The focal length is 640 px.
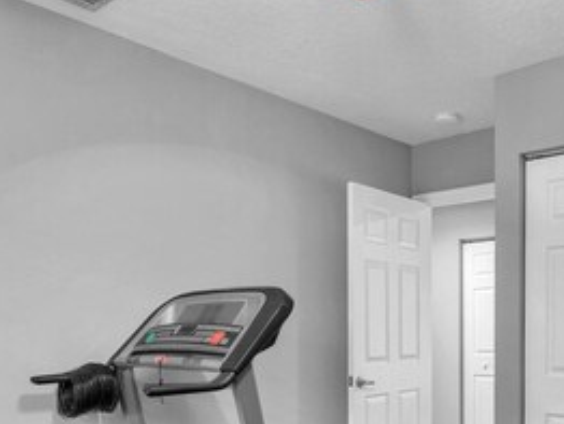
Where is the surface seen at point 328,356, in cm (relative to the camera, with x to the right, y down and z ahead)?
(28, 87, 373)

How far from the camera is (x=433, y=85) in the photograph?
348cm

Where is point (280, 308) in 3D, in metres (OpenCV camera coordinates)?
(0.00, 0.35, 2.27)

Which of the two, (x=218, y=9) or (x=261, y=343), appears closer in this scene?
(x=261, y=343)

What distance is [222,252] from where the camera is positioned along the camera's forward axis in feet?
10.9

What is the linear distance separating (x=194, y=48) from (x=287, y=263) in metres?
1.19

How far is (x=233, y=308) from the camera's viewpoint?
238 centimetres

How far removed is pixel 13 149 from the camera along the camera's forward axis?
8.94 ft

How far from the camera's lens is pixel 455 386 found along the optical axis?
5.69 m

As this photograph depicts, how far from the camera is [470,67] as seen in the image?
3.23 metres

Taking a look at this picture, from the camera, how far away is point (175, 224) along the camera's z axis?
3.17 metres

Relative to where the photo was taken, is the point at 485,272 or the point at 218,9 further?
the point at 485,272

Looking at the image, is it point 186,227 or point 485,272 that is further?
point 485,272

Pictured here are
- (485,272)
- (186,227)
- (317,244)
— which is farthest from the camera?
(485,272)

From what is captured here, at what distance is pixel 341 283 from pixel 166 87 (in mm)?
1485

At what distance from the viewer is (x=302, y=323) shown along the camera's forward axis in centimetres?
362

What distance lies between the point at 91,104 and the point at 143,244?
0.63 metres

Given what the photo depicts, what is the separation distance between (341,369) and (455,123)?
1685 mm

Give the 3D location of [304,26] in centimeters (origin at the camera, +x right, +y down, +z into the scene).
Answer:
(12, -77, 293)

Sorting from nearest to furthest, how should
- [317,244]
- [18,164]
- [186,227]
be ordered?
[18,164], [186,227], [317,244]

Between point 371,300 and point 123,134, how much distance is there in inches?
64.9

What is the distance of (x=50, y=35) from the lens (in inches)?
114

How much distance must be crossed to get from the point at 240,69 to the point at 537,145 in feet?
4.95
